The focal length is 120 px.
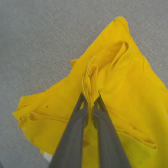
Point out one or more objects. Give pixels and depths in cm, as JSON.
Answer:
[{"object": "garment", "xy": [123, 77], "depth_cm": 13.1}]

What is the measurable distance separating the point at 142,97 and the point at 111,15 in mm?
127

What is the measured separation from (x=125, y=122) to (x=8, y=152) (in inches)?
6.08

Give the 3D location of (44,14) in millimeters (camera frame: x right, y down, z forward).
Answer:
(-63, -111, 182)

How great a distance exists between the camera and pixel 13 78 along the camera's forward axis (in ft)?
0.525

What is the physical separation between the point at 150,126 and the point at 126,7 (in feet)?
0.557

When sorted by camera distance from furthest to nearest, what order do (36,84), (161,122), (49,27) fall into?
(49,27)
(36,84)
(161,122)

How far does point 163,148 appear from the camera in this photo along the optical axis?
0.379 feet

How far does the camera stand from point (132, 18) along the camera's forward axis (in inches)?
6.51

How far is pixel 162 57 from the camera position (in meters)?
0.146

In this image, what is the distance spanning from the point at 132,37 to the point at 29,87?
0.155m

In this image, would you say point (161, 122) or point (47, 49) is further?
point (47, 49)

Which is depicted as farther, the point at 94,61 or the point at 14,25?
the point at 14,25

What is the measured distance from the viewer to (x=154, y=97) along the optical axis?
0.397ft

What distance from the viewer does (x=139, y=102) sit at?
0.411ft

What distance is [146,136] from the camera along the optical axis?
4.72 inches

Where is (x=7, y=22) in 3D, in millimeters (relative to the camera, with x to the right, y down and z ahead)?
(-124, -99, 185)

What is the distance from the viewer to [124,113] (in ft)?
0.414
